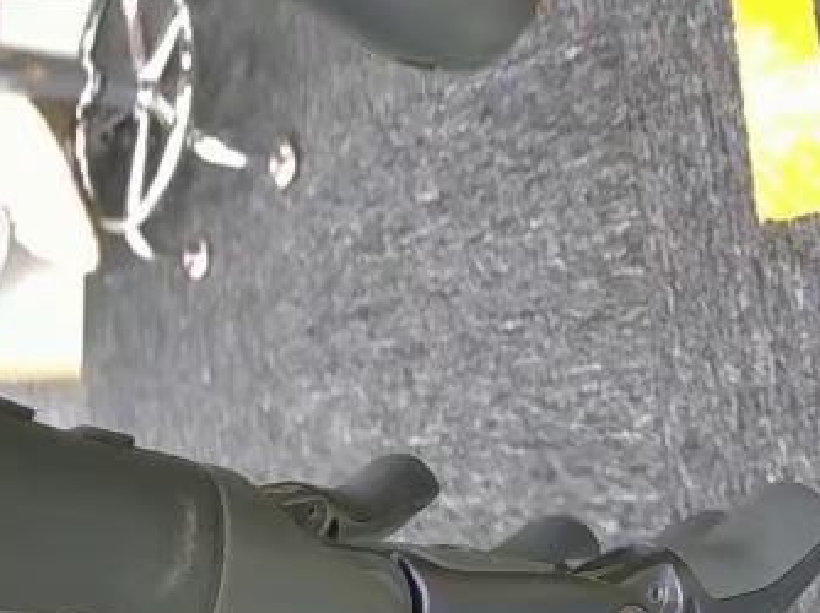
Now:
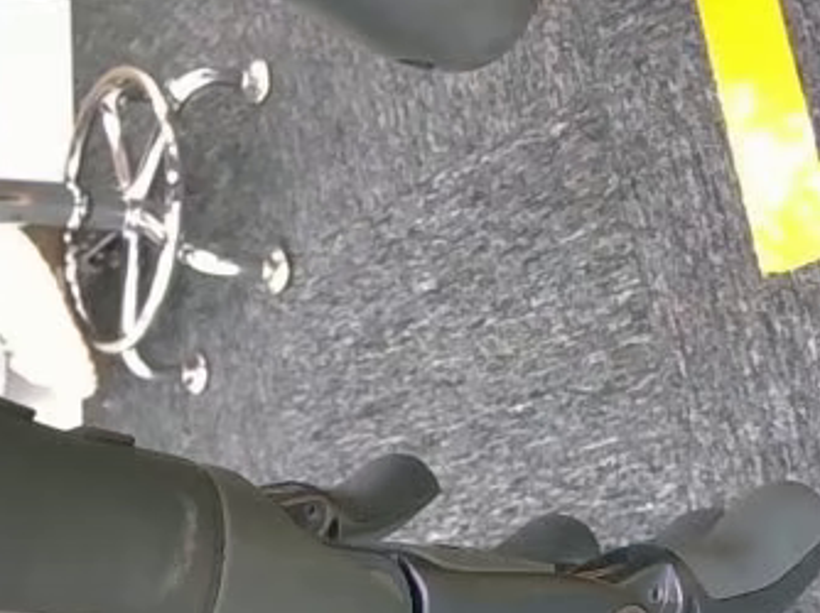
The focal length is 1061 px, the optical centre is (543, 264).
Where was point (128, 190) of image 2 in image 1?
[142, 70]
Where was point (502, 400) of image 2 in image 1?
[493, 316]
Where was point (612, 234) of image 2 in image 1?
[616, 164]
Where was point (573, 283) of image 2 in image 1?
[572, 208]
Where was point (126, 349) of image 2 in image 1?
[130, 228]
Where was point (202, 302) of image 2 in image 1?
[208, 188]
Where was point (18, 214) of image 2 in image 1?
[31, 85]
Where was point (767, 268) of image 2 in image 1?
[764, 215]
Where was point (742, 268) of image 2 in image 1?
[740, 212]
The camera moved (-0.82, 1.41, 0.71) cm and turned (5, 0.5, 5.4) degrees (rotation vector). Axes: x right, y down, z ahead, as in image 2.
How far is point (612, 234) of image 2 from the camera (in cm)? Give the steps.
Same point in image 1: (616, 164)
Lens distortion: small
Corrected for the turn = (616, 164) rotated by (-5, -0.5, -5.4) degrees = (601, 251)
Parallax in y = 251 − 234 = 17 px
Pixels from centre = 251 − 264 = -13 px
Depth = (focal length × move down − pixels from centre × move ahead) / parallax = (1061 × 1.41 − (-13) × 0.71) / 17 = (1496.01 − (-9.23)) / 17 = 1505.24 / 17 = 88.5 cm
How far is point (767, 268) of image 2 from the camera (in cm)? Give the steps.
Same point in image 1: (764, 215)
Lens distortion: small
Corrected for the turn = (764, 215) rotated by (-5, -0.5, -5.4) degrees = (753, 287)
Parallax in y = 287 − 268 = 19 px
Pixels from centre = 287 − 264 = 23 px
Depth = (focal length × move down − pixels from centre × move ahead) / parallax = (1061 × 1.41 − 23 × 0.71) / 19 = (1496.01 − 16.33) / 19 = 1479.68 / 19 = 77.9 cm
